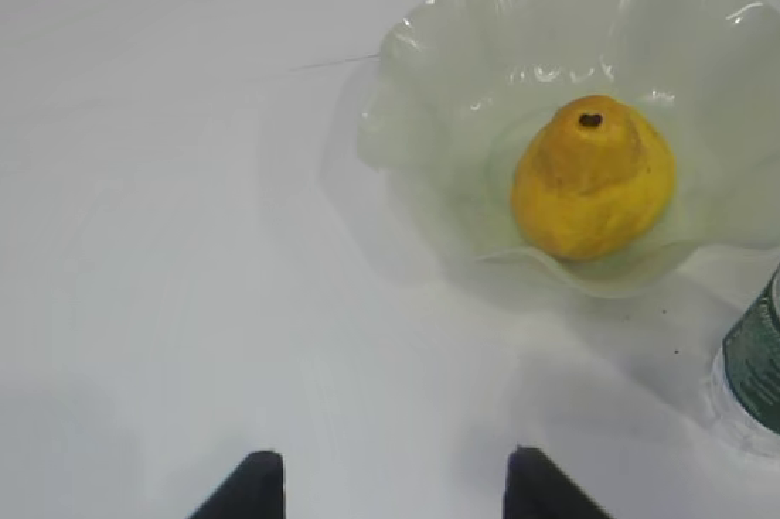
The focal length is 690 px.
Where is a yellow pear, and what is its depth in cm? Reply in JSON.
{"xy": [592, 176], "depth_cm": 29.5}
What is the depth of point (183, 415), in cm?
33.2
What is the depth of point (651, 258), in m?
0.322
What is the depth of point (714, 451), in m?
0.297
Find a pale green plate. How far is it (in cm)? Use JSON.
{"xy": [449, 113], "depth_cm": 38.9}
